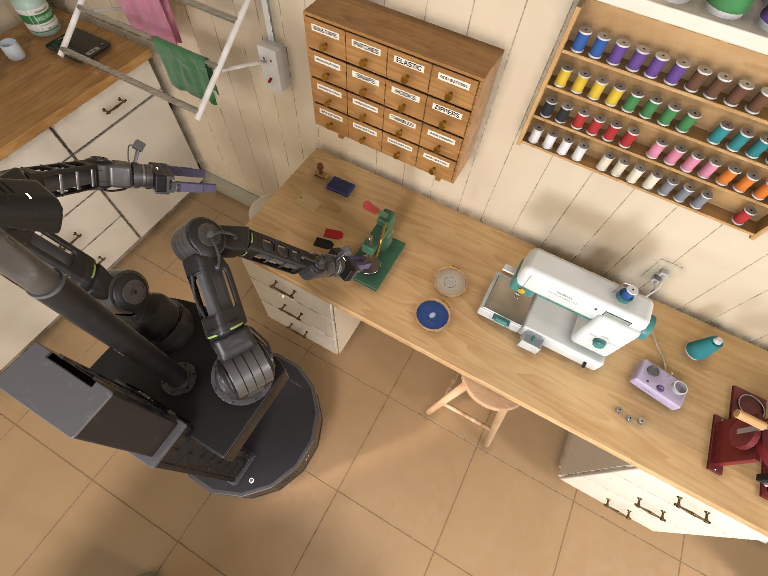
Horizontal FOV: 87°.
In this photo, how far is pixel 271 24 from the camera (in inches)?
53.75

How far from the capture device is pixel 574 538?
1751 millimetres

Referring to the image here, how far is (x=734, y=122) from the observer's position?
93.5cm

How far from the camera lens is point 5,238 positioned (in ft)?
1.699

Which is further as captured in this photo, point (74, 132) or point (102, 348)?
point (102, 348)

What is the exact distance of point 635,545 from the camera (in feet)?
5.746

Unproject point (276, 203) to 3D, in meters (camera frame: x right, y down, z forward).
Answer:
(-0.422, -0.332, 1.577)

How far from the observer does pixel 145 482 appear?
5.780 ft

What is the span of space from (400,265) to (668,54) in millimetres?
923

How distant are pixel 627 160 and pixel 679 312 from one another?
2.230 feet

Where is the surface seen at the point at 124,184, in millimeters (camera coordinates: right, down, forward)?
(-687, -274, 1063)

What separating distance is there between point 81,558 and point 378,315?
158.2 centimetres

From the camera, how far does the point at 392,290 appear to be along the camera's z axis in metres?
1.421

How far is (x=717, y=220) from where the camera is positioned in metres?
1.082

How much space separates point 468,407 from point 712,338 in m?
1.042

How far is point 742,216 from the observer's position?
1.053 meters

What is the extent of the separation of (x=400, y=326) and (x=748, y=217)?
0.997 meters

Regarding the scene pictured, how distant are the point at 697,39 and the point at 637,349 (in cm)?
91.9

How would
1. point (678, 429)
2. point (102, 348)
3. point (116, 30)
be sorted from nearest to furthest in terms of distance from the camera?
1. point (678, 429)
2. point (116, 30)
3. point (102, 348)

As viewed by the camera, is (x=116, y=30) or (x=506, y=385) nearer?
(x=506, y=385)

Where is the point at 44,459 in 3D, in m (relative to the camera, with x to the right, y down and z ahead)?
(-1.506, 0.761, 1.782)

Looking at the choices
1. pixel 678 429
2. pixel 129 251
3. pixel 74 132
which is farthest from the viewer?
pixel 129 251

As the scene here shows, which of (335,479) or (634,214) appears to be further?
(335,479)
